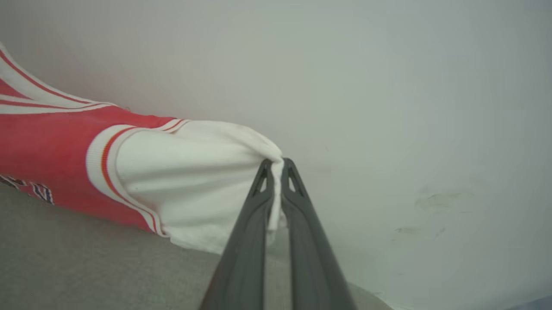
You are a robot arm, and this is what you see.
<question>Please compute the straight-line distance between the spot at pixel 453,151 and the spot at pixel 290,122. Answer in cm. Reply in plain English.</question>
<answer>Around 23.8 centimetres, point to point.</answer>
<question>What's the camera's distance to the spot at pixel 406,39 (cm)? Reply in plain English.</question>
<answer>About 22.2 centimetres.</answer>
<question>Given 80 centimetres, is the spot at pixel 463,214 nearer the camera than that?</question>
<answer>Yep</answer>
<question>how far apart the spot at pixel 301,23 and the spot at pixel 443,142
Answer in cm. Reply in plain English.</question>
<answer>Close to 25.0 centimetres.</answer>
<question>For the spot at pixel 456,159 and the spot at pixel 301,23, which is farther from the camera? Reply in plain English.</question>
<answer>I'd go with the spot at pixel 456,159.</answer>
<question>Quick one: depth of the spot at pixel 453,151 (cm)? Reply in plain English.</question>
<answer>29.5 centimetres or so.</answer>
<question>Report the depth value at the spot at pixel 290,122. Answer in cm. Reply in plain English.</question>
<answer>It's roughly 28.9 centimetres from the lens.</answer>
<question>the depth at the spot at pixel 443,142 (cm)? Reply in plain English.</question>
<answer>28.8 centimetres or so.</answer>
